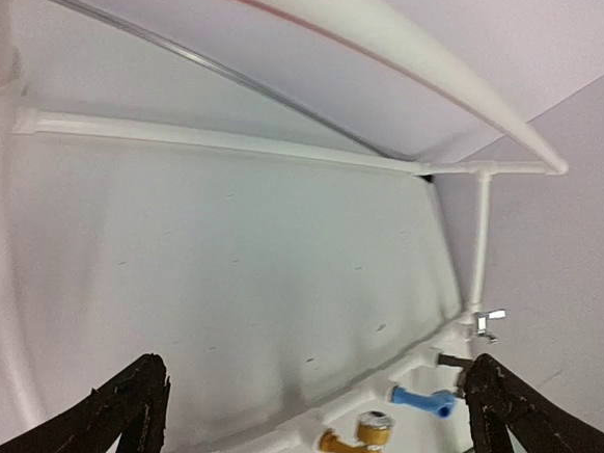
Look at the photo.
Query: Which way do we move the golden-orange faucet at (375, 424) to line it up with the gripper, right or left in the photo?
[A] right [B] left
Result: B
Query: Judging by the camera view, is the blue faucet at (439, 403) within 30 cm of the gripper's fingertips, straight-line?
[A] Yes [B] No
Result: B
